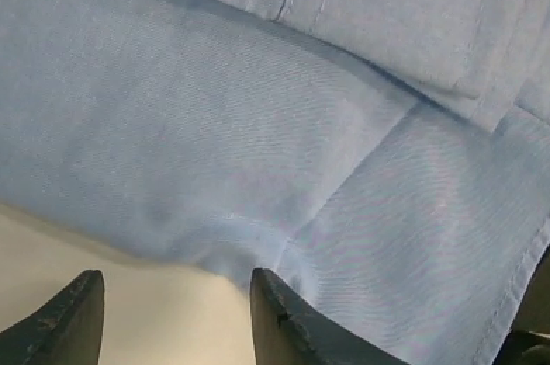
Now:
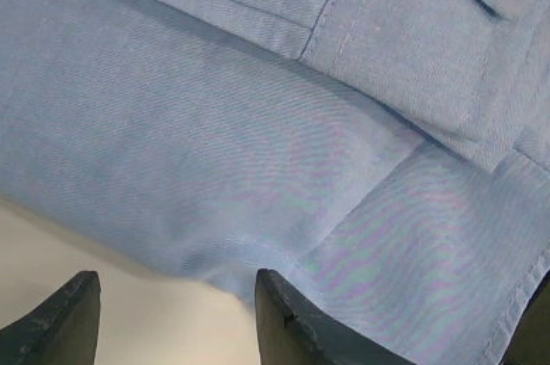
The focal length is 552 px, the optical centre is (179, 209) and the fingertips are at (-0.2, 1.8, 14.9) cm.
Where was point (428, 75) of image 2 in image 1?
[419, 28]
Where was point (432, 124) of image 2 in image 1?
[425, 82]
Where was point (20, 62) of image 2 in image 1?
out of view
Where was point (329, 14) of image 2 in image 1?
out of view
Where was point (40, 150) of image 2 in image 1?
[3, 136]
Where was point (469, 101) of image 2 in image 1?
[464, 54]
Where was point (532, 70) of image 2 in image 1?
[532, 17]
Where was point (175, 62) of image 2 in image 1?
[143, 30]
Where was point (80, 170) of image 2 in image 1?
[49, 154]
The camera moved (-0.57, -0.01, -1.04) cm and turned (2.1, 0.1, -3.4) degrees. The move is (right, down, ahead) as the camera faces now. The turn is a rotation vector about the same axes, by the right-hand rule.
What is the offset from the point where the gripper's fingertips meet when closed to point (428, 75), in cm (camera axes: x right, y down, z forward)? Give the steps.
Match in image 1: (419, 28)
Lens distortion: small
Without the rotation = (419, 28) rotated by (-2.1, -0.1, 3.4) degrees = (425, 65)
Disparity in y = 65 - 75 = -10 px
Pixels from centre = 65 - 209 = -144 px
Depth = (focal length * move down - pixels from centre * move ahead) / disparity = (552 * (-0.01) - (-144) * (-1.04)) / (-10) = (-5.52 - 149.76) / (-10) = -155.28 / (-10) = 15.5 cm
Right of the camera = (x - centre x) * depth / focal length = (428 - 179) * 15.5 / 552 = 7.0 cm
Down from the camera = (y - centre y) * depth / focal length = (75 - 209) * 15.5 / 552 = -3.8 cm
From the fingertips = (right, down, depth) - fingertips = (7.0, -3.8, 15.5) - (-0.2, 1.8, 14.9) = (7.2, -5.6, 0.6) cm
Would the fingertips close on that exact spot? no
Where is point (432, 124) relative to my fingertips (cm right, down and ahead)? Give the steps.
Match in image 1: (425, 82)
Lens distortion: small
Without the rotation = (425, 82) rotated by (-2.1, -0.1, 3.4) degrees = (429, 118)
Disparity in y = 118 - 124 = -6 px, too small to triangulate
Estimated depth ~ 15.5 cm
Right of the camera = (x - centre x) * depth / focal length = (432 - 179) * 15.5 / 552 = 7.1 cm
Down from the camera = (y - centre y) * depth / focal length = (124 - 209) * 15.5 / 552 = -2.4 cm
From the fingertips = (right, down, depth) - fingertips = (7.1, -2.4, 15.5) - (-0.2, 1.8, 14.9) = (7.3, -4.2, 0.6) cm
Would the fingertips close on that exact spot? no
